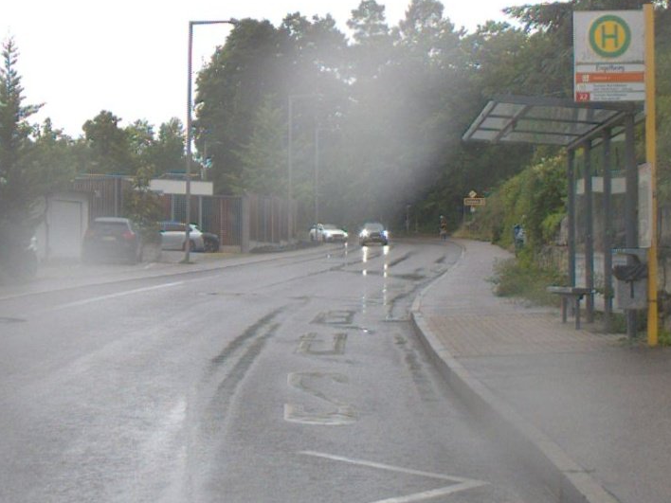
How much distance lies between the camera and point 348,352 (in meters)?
17.9

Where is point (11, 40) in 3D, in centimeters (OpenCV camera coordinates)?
(-737, -459, 3435)

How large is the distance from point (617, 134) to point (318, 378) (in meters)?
6.48

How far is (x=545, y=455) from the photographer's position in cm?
953

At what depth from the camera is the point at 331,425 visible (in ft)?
38.1

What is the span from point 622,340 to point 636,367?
2.68 metres

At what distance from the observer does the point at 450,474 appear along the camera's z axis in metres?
9.46

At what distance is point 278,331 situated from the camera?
20.9 meters

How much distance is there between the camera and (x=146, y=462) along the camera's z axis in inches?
379

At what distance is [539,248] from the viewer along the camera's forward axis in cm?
3442

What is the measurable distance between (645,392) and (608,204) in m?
6.78

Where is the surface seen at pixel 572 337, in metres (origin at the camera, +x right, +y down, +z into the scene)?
(2.59, 0.90, 17.05)

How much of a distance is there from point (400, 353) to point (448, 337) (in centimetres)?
59

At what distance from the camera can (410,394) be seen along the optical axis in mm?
13698

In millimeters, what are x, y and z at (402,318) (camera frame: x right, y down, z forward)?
(1061, 1035, 24848)

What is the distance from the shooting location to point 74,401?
12677 millimetres

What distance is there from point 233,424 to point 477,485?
9.46 ft
